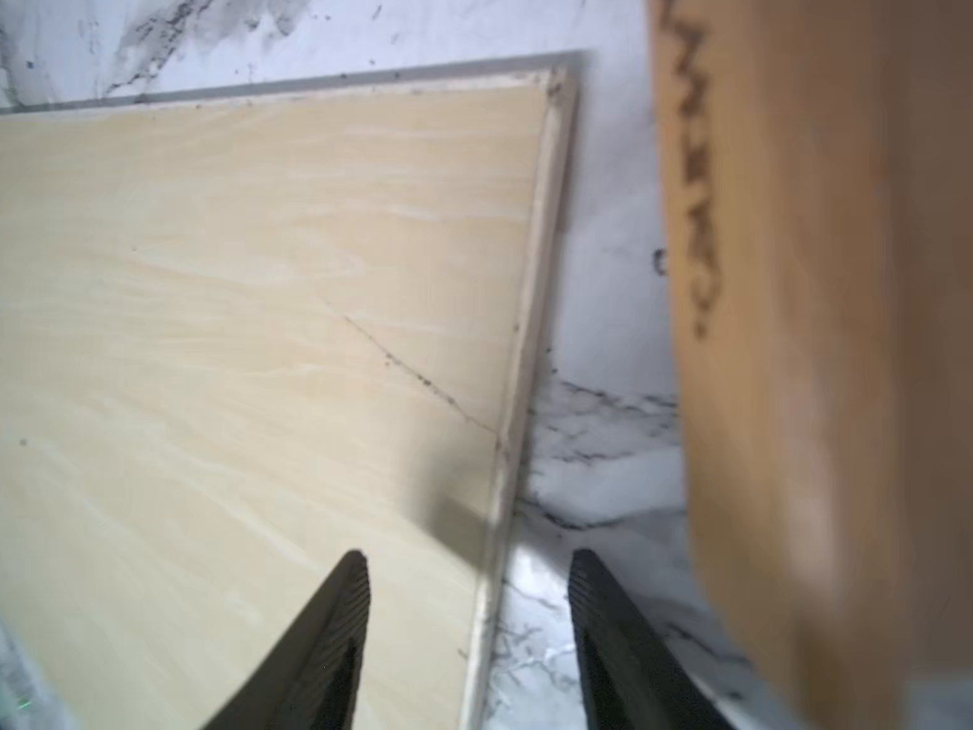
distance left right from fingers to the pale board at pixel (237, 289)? It comes to 3.0 inches to the left.
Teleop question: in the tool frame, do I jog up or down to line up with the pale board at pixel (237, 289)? Move the gripper up.
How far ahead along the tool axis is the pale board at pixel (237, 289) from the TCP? About 2.6 inches.
